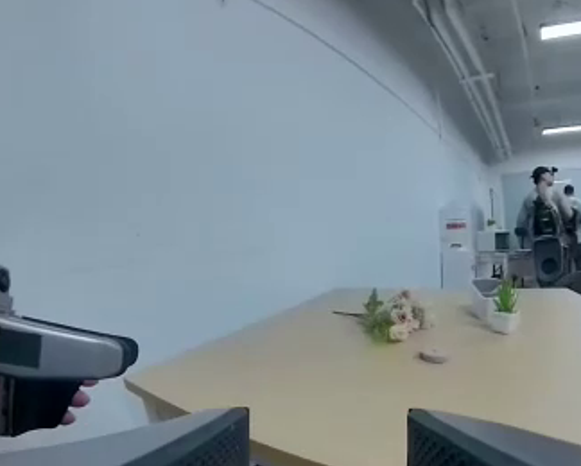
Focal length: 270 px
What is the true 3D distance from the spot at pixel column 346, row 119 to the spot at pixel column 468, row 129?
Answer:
Approximately 12.2 feet.
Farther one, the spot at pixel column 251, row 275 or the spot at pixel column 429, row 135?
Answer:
The spot at pixel column 429, row 135.
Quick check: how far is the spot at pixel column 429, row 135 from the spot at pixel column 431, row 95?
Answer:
Approximately 2.2 feet.
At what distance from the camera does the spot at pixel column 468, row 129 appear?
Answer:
Approximately 12.9 feet.
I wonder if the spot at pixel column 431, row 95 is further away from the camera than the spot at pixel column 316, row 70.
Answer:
Yes.
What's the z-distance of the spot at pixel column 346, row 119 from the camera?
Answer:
Approximately 5.2 feet.
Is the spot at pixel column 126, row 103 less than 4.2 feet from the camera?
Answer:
Yes.
